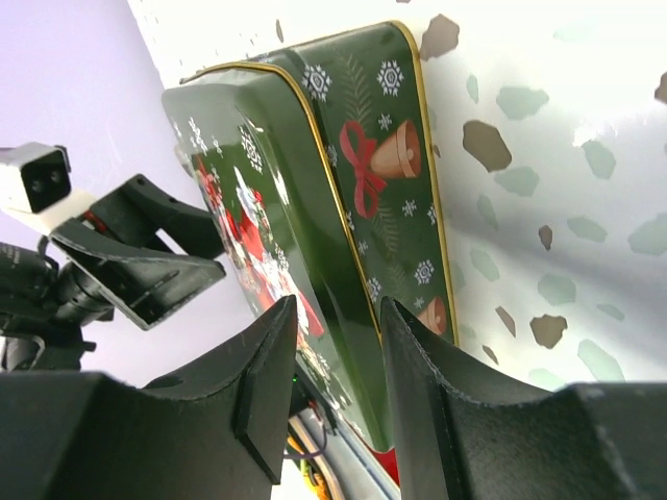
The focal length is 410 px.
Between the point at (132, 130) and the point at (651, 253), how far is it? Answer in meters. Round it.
It's about 0.81 meters.
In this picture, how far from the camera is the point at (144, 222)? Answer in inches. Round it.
Roughly 14 inches from the viewpoint.
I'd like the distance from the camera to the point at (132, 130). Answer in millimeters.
733 millimeters from the camera.
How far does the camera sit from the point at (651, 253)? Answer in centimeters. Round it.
That's 10 centimeters.
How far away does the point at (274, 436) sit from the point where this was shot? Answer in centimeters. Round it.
It's roughly 10 centimeters from the lens.
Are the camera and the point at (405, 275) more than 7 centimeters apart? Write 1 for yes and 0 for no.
1
